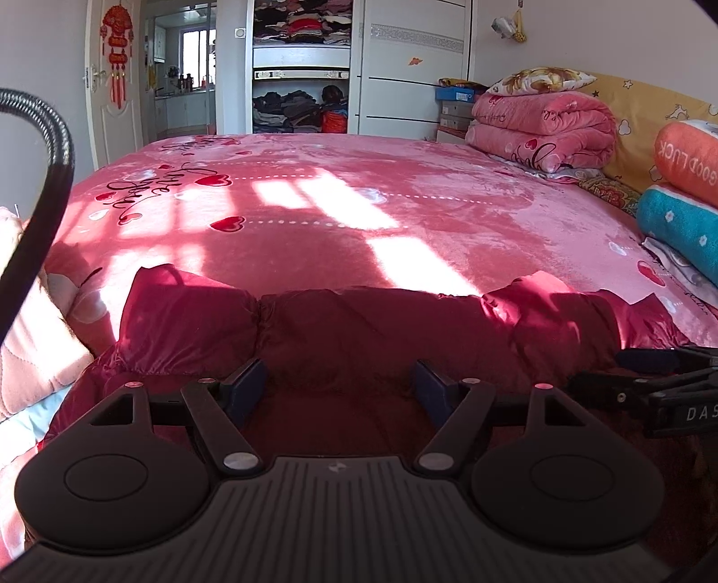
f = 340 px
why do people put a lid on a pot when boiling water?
it keeps the heat in so the water boils faster.
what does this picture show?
a gripper's view of a dark red puffy item on a pink bed in a sunny bedroom.
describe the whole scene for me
a sunlit bedroom with a big bed covered in a pink, heart-patterned spread, with folded bedding piled on the right and a dark red puffy item lying at the near edge. behind it are an open wardrobe full of clothes and a white door with a red hanging decoration. black gripper parts show along the bottom of the view.
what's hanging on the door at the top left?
a red hanging decoration with tassels
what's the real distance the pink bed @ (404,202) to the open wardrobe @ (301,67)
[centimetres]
185 centimetres
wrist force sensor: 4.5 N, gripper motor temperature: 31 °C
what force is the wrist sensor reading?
4.5 N
